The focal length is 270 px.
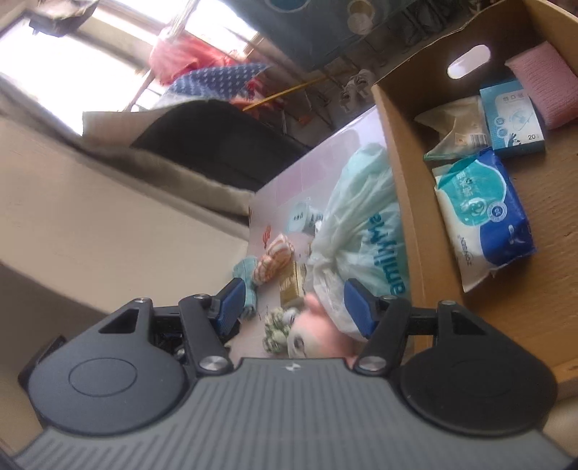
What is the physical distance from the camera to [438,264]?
215 millimetres

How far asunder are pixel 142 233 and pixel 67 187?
223mm

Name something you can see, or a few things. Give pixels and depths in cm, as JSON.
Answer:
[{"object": "table", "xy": [289, 181], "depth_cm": 68.0}, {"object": "pale green bag", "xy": [356, 231], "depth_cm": 30.8}, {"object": "box", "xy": [408, 203], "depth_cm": 22.9}]

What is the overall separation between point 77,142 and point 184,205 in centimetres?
34.9

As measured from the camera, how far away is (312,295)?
0.345 m

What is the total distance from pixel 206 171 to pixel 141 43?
1.381 meters

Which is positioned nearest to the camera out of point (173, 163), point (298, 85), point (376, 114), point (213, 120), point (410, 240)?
point (410, 240)

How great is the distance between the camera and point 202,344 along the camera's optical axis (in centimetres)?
6.4

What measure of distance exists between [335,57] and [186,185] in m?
1.088

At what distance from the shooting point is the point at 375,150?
32.8 cm

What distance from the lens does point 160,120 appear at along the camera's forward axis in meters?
0.699

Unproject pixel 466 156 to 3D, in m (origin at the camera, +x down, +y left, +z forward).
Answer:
(-0.082, -0.206, 0.269)

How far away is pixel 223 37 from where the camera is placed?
126.0cm

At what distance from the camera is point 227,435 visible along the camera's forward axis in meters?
0.036

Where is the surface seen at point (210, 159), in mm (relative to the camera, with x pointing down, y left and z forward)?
(-206, 265, 817)

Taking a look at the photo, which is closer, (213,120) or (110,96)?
(213,120)

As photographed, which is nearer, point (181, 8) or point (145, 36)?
point (181, 8)

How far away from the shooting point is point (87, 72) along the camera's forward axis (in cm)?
121.0
